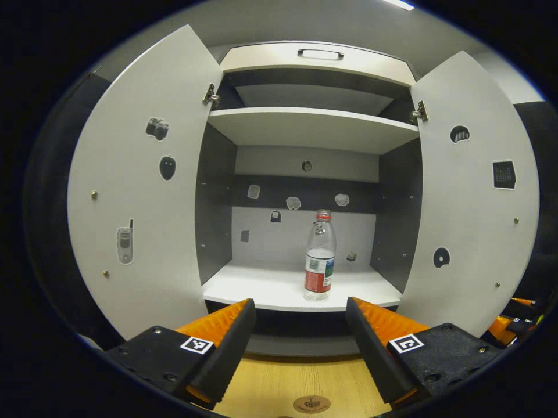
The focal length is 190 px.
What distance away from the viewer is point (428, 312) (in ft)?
0.670

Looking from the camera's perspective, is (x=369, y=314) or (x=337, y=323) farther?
(x=337, y=323)

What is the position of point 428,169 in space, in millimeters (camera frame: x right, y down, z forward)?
(293, -93, 272)

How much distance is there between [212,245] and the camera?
17.99 inches

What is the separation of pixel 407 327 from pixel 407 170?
432 millimetres

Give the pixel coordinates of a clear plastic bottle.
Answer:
(319, 255)

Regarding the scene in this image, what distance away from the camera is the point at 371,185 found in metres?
0.564

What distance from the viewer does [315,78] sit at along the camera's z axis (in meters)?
0.358

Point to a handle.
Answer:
(319, 54)

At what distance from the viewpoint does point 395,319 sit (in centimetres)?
8.4

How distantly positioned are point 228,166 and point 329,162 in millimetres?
325

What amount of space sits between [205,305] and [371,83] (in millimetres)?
731

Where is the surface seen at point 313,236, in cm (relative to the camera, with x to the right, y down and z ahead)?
(6.6, 6.1, 35.4)

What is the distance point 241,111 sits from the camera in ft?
1.129

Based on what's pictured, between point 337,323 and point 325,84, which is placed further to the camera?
point 337,323

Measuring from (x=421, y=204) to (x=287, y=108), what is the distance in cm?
36.5

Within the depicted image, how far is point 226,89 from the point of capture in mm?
379

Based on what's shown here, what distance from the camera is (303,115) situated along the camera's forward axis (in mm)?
345

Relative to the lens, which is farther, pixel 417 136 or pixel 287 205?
pixel 287 205
